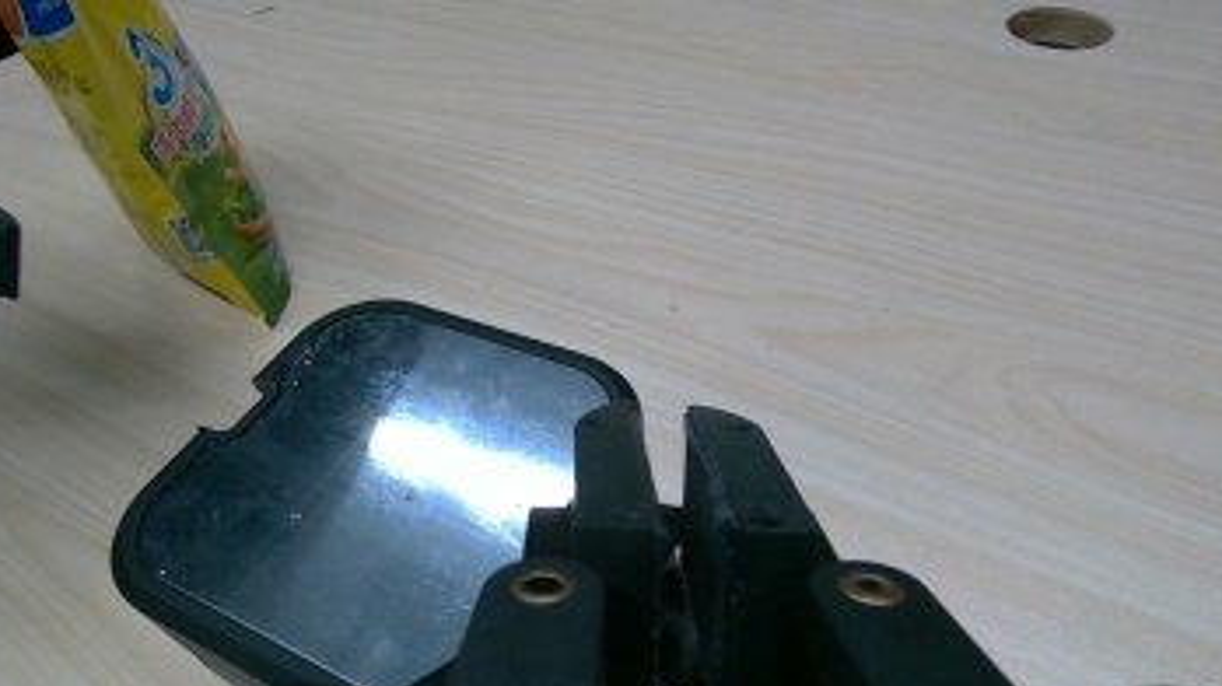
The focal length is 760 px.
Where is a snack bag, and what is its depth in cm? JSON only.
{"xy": [103, 47], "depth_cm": 21.1}
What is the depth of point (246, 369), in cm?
27.1
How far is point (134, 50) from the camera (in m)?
0.219
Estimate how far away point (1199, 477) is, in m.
0.215
